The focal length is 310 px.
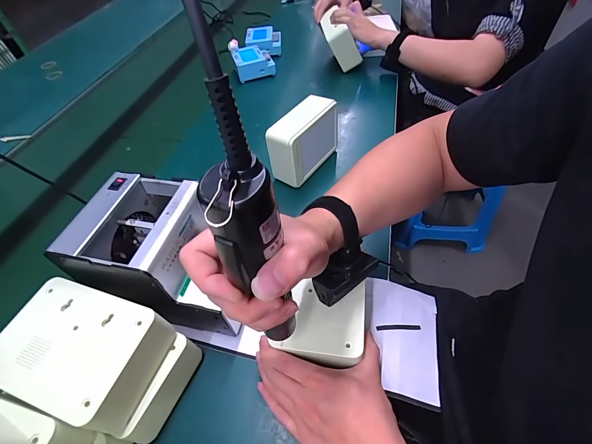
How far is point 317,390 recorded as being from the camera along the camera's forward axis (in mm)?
297

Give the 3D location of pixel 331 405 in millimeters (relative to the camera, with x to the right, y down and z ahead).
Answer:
(33, 171, 287)

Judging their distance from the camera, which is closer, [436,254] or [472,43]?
[472,43]

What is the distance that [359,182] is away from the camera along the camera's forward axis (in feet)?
1.042

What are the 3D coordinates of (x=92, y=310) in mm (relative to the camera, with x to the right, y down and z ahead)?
(-201, 88, 305)

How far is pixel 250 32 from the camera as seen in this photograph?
888mm

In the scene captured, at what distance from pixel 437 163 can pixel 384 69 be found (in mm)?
537

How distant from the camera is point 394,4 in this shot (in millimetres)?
1078

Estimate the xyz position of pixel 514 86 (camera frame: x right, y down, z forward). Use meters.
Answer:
(0.195, -0.121, 0.275)

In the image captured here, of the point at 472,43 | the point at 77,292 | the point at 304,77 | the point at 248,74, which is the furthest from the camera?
the point at 304,77

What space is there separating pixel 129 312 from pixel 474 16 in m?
0.902

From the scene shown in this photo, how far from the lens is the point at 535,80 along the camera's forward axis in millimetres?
253

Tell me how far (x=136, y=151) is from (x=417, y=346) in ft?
2.224

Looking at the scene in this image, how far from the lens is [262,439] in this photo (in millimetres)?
324

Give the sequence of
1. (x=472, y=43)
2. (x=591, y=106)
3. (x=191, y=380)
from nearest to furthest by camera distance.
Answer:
1. (x=591, y=106)
2. (x=191, y=380)
3. (x=472, y=43)

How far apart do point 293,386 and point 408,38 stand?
708 mm

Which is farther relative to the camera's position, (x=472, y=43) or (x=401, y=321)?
(x=472, y=43)

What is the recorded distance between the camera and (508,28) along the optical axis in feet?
1.939

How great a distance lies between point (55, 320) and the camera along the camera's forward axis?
0.300 meters

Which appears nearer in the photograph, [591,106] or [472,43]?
[591,106]

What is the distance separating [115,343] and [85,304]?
0.059m

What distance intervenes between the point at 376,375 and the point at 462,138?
0.257 meters

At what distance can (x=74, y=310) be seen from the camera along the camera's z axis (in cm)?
30.5
